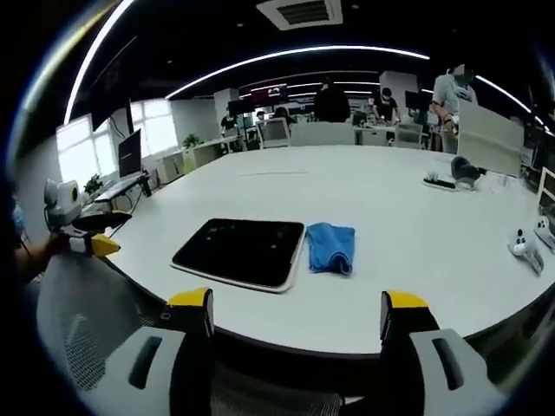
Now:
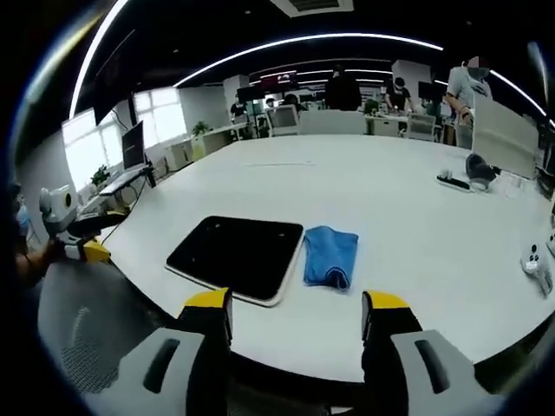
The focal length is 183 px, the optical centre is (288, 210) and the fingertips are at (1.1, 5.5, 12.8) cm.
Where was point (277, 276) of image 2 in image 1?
[285, 266]
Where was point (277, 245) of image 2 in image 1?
[280, 241]
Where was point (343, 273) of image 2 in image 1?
[345, 257]
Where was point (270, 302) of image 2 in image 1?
[280, 289]
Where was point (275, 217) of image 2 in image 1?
[276, 218]
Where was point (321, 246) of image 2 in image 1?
[323, 239]
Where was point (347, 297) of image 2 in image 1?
[351, 281]
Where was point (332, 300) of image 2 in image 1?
[338, 284]
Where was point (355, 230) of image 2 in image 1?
[352, 224]
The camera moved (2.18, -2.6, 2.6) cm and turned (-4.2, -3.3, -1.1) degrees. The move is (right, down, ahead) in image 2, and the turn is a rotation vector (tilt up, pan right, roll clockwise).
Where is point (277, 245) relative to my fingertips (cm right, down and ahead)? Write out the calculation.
In image 1: (280, 241)
Lens distortion: small
With the camera's turn undone = (280, 241) rotated by (4.2, 3.3, 1.1) degrees = (290, 227)
Parallax in y = 227 - 245 = -18 px
Pixels from centre = 227 - 210 = 17 px
Depth = (focal length * move down - pixels from centre * move ahead) / parallax = (183 * (-2.6) - 17 * 2.6) / (-18) = (-475.8 - 44.2) / (-18) = -520 / (-18) = 28.9 cm
Right of the camera: about -1.8 cm
Down from the camera: about 5.7 cm
From the fingertips = (right, down, depth) - fingertips = (-1.8, 5.7, 28.9) - (1.1, 5.5, 12.8) = (-2.9, 0.2, 16.1) cm
Between the fingers? no
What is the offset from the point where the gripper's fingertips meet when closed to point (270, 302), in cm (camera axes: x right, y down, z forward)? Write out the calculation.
In image 1: (280, 289)
Lens distortion: too large to triangulate
Depth: about 19.5 cm
Right of the camera: about -2.1 cm
Down from the camera: about 10.9 cm
From the fingertips = (right, down, depth) - fingertips = (-2.1, 10.9, 19.5) - (1.1, 5.5, 12.8) = (-3.2, 5.4, 6.7) cm
Between the fingers? no
